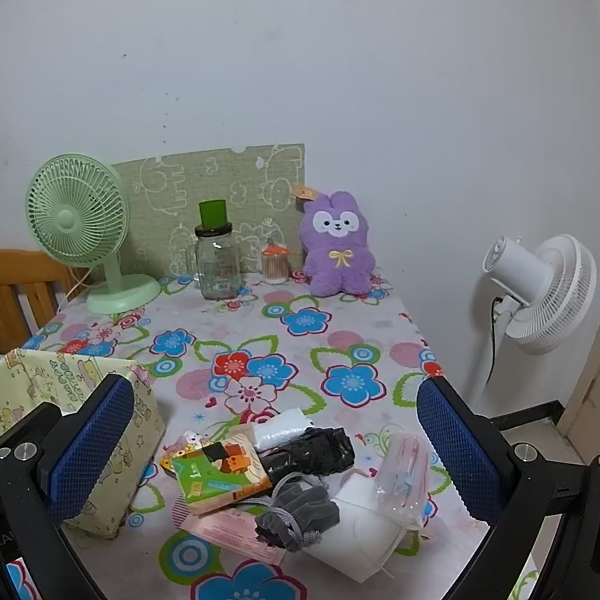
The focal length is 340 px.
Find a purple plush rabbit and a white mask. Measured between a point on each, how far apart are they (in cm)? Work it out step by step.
Purple plush rabbit: pixel (336, 247), depth ≈ 64.1 cm
White mask: pixel (355, 533), depth ≈ 20.3 cm
Difference across the image ≈ 26.3 cm
Depth difference = 64.1 − 20.3 = 43.8 cm
Distance = √(difference across the image² + depth difference²) = √(26.3² + 43.8²) = 51.1 cm
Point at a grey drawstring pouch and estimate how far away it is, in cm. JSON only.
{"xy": [297, 511], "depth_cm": 21.0}
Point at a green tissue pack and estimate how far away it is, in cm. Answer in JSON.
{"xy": [217, 475], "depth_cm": 24.4}
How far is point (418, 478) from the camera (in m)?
0.226
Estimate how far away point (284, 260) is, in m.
0.703
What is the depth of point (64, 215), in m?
0.508
